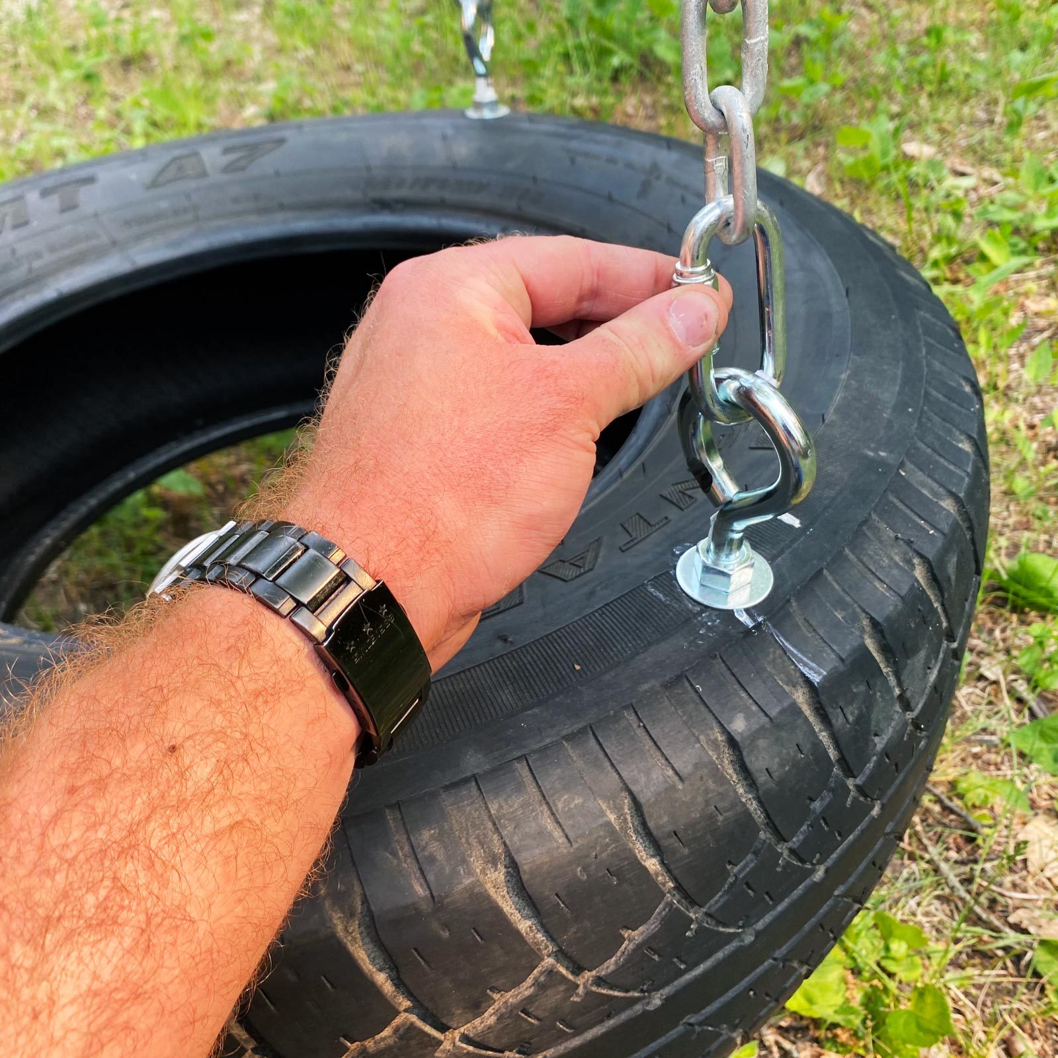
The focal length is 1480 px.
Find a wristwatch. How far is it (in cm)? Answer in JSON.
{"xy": [322, 616], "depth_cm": 34.0}
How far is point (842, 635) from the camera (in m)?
0.380
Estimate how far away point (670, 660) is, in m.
0.369
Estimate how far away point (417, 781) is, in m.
0.352
